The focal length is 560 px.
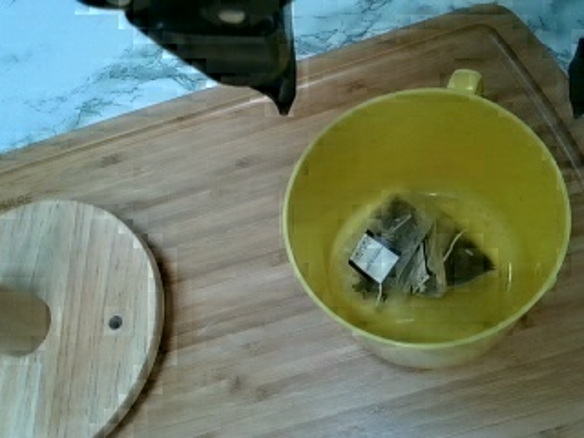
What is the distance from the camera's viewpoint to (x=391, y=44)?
1.155 ft

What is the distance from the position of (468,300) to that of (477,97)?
0.100m

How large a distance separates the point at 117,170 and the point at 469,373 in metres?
0.236

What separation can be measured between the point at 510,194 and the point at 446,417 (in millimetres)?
106

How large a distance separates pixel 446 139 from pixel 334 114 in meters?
0.100

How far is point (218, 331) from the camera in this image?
298 millimetres

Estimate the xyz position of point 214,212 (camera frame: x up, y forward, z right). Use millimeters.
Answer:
(4, 328, -45)

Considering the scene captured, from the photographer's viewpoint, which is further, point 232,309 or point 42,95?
point 42,95

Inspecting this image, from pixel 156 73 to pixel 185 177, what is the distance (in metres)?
0.107

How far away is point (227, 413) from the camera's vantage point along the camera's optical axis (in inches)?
11.04

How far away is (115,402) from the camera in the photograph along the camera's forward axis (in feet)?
0.889

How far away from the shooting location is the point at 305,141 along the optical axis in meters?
0.334

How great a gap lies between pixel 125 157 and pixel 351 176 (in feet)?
0.525

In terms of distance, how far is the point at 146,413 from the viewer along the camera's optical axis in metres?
0.289

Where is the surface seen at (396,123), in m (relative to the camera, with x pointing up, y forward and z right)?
(0.042, 0.247, 0.046)

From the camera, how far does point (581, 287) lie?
266mm

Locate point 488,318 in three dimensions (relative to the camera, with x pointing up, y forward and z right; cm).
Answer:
(-4.7, 26.1, 9.2)

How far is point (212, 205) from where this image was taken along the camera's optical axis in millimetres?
330

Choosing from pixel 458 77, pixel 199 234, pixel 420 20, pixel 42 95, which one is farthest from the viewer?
pixel 42 95

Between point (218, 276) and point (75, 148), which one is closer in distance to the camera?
point (218, 276)

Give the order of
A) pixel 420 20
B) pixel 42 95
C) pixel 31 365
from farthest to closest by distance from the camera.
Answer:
pixel 42 95
pixel 420 20
pixel 31 365

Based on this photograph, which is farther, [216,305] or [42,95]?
[42,95]

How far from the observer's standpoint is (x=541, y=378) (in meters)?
0.254
